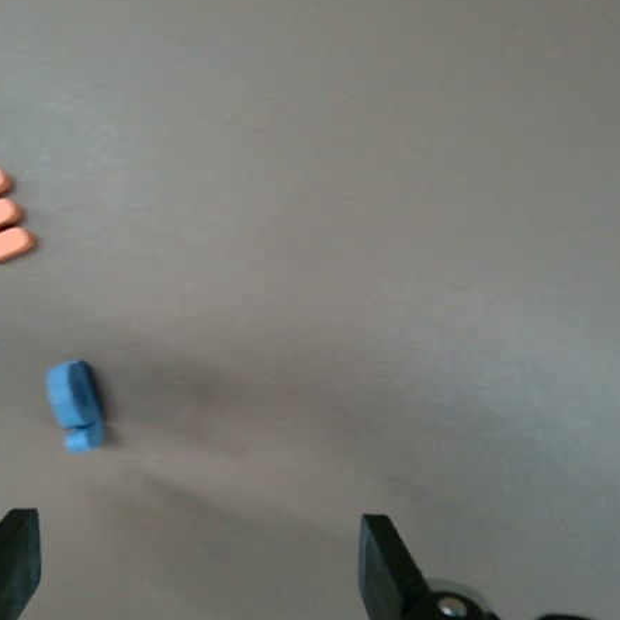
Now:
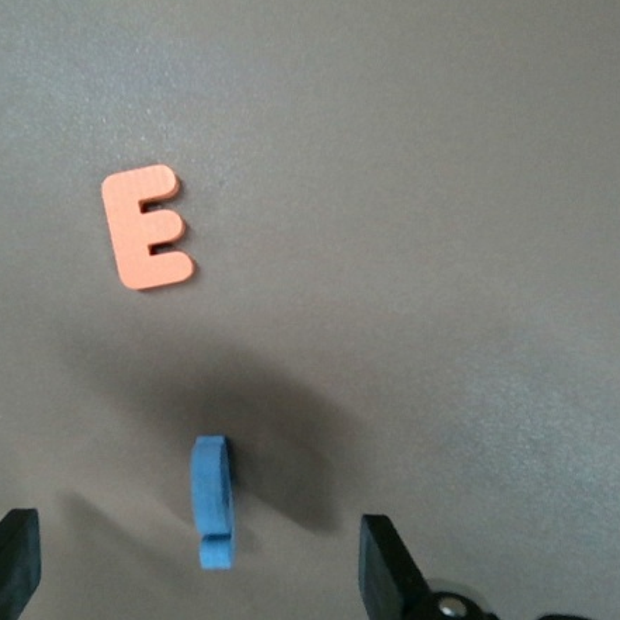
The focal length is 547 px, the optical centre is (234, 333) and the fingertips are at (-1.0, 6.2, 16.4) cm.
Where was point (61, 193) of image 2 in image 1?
out of view
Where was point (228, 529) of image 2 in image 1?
[86, 422]
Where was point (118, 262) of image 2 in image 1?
out of view
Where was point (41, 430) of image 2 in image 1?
out of view
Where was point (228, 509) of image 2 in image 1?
[87, 408]
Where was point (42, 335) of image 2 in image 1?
out of view
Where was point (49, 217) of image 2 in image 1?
out of view
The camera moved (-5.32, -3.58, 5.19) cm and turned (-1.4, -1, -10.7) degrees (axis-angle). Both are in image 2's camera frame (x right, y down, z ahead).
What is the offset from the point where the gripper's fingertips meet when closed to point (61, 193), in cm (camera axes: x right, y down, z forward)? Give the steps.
Match in image 1: out of view, so can't triangulate
Estimated depth ~ 15.4 cm
Right of the camera = (x - centre x) * depth / focal length = (61 - 234) * 15.4 / 547 = -4.9 cm
Down from the camera = (y - centre y) * depth / focal length = (193 - 333) * 15.4 / 547 = -3.9 cm
Offset = (right, down, depth) - fingertips = (-4.9, -3.9, 15.4) - (-1.0, 6.2, 16.4) = (-3.9, -10.1, -1.0) cm
Between the fingers? no
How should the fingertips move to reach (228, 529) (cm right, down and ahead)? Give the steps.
Match in image 1: (86, 422)
Lens distortion: small
Corrected for the turn = (86, 422) rotated by (1.4, 1, 10.7) degrees = (84, 380)
Shift in y = 380 - 529 = -149 px
Pixels from centre = 380 - 333 = 47 px
Depth = (focal length * move down - pixels from centre * move ahead) / shift = (547 * (-3.58) - 47 * 5.19) / (-149) = (-1958.26 - 243.93) / (-149) = -2202.19 / (-149) = 14.8 cm
Right of the camera = (x - centre x) * depth / focal length = (228 - 234) * 14.8 / 547 = -0.2 cm
Down from the camera = (y - centre y) * depth / focal length = (529 - 333) * 14.8 / 547 = 5.3 cm
Offset = (right, down, depth) - fingertips = (-0.2, 5.3, 14.8) - (-1.0, 6.2, 16.4) = (0.8, -0.9, -1.6) cm
Between the fingers? maybe
